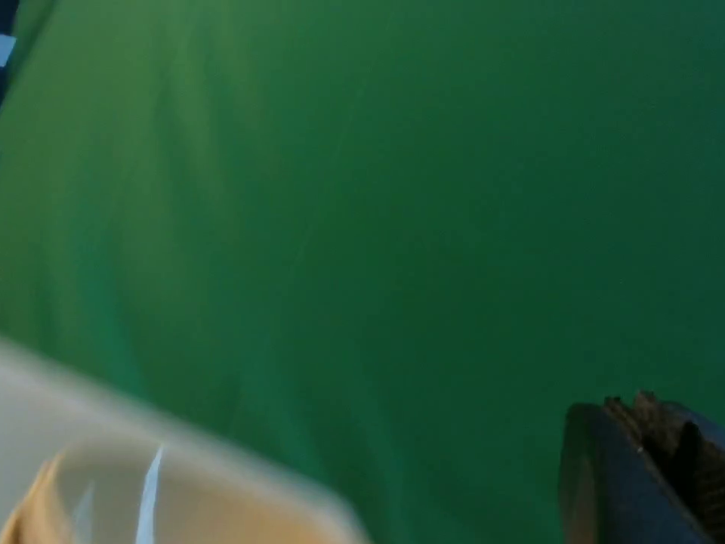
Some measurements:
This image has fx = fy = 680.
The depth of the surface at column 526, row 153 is 0.656 metres.
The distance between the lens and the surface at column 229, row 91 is 0.656 metres.
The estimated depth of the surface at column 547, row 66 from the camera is 0.655 metres.
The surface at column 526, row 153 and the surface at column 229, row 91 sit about 0.291 metres from each other.
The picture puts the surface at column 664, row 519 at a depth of 0.081 metres.
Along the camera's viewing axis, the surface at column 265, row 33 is 0.658 metres out.
